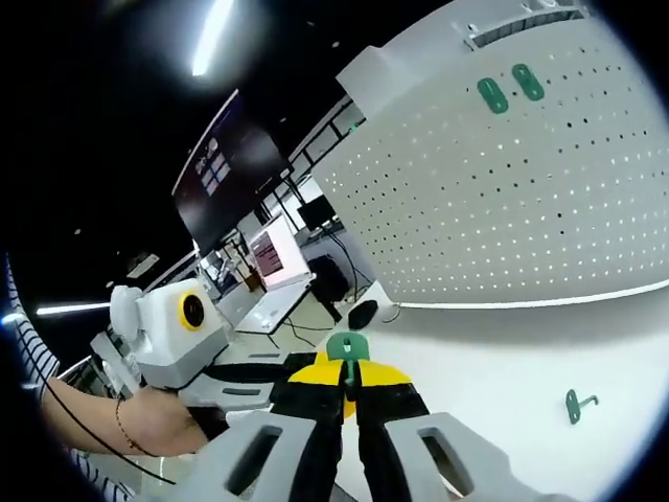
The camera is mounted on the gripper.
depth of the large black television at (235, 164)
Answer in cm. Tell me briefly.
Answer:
It's roughly 58.3 centimeters from the lens.
